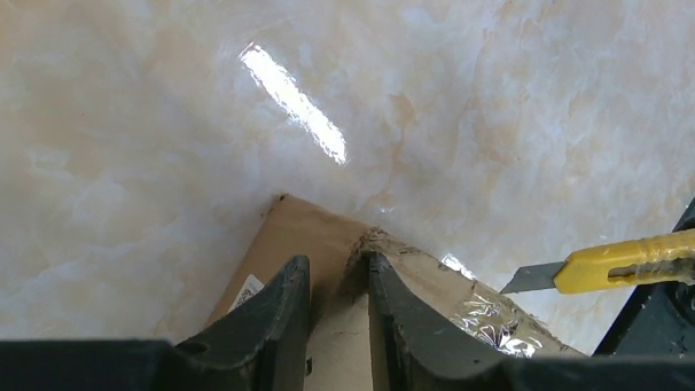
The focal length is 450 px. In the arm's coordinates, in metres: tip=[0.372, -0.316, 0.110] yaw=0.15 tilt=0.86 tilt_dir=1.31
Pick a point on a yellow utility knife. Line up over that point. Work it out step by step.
Yellow utility knife: pixel (663, 258)
Where the gripper would land: (336, 265)
Error right in the image ≈ 0.106 m
Error up in the image ≈ 0.000 m
Image right, in the arm's axes = (cos(yaw), sin(yaw)) = (cos(0.15), sin(0.15)) = (0.989, 0.149)
Image up, in the arm's axes = (-sin(yaw), cos(yaw)) = (-0.149, 0.989)
Move = error right · image right + error up · image up = 0.106 · (0.989, 0.149) + 0.000 · (-0.149, 0.989) = (0.105, 0.016) m
New position = tip + move = (0.372, -0.316) + (0.105, 0.016) = (0.477, -0.300) m
Distance to move = √(0.105² + 0.016²) = 0.106 m
Lined up already (within 0.02 m)? 0.106 ≥ 0.02, so no
